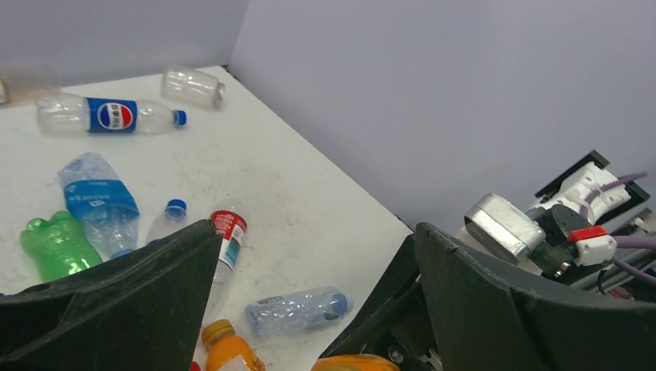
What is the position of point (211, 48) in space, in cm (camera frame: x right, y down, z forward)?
(-30.3, -37.4, 88.0)

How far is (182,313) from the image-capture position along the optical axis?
0.367 ft

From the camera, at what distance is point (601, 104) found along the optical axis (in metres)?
0.609

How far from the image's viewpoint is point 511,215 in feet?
0.672

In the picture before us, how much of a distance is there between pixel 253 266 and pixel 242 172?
217 mm

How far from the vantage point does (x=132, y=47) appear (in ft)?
2.278

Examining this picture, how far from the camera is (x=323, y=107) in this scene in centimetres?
88.0

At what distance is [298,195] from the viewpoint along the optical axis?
0.725 m

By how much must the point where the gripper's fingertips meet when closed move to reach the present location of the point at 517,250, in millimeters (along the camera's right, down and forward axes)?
(117, 18, 44)

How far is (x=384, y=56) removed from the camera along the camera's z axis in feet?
2.477

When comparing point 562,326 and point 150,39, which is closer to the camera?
point 562,326

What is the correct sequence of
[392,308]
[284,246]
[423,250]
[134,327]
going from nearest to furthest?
[134,327], [423,250], [392,308], [284,246]

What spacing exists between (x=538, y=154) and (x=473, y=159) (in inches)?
4.97

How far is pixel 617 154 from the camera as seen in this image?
62.2cm

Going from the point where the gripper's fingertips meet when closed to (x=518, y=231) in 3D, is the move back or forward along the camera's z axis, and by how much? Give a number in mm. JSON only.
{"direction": "forward", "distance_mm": 49}

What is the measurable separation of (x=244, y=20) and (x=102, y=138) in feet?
1.664

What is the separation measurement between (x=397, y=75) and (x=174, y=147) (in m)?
0.502

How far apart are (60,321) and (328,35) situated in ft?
2.748

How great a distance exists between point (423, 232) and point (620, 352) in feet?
0.290

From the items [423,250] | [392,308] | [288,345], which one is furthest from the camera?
[288,345]

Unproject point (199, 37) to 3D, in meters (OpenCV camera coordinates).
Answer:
(-0.312, -0.377, 0.822)

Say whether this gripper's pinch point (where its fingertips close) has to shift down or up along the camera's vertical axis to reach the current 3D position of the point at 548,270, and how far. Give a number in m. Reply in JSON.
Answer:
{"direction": "down", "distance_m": 0.032}

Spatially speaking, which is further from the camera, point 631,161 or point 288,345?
point 631,161

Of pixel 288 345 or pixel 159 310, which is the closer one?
pixel 159 310

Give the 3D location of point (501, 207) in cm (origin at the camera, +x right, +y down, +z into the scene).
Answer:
(11.0, 1.1, 20.9)

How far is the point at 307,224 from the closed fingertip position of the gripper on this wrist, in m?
0.534

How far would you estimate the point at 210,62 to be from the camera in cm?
91.4
